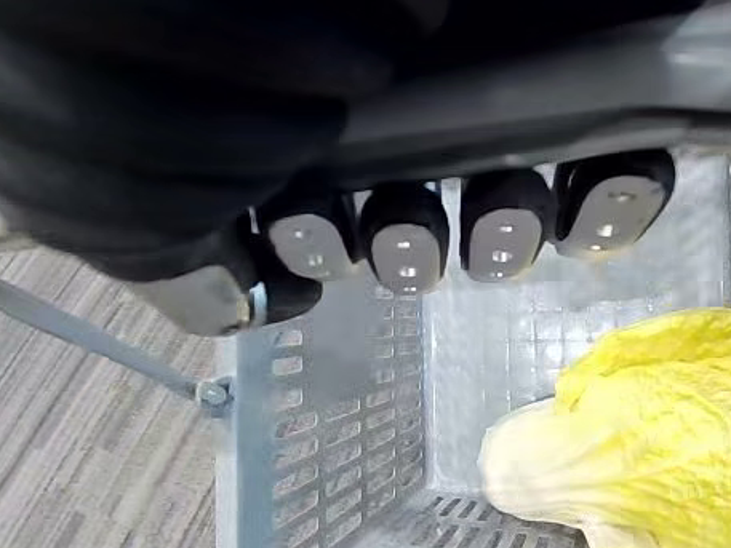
[request] Say the depth of pixel (381, 411). [centimeters] Answer in JSON.
[reply] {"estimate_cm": 33.4}
[request] the depth at pixel (615, 208) in centimeters? Answer in JSON.
[reply] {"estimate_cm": 8.3}
[request] Would you say pixel (391, 154) or pixel (528, 508) is farther from the camera? Answer in JSON.
[reply] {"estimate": "pixel (528, 508)"}
[request] How far do you reckon pixel (391, 154) is from pixel (435, 365) in centimeters? Answer in JSON.
[reply] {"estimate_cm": 33.2}
[request] Need depth of pixel (435, 365) from the camera. [centimeters] Answer in JSON.
[reply] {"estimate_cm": 38.9}
[request] Which is more close to camera, pixel (359, 349) or pixel (600, 238)? Answer in JSON.
[reply] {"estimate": "pixel (600, 238)"}
[request] how far pixel (381, 411) from pixel (615, 208)
[centimeters] Answer in JSON.
[reply] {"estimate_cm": 27.5}
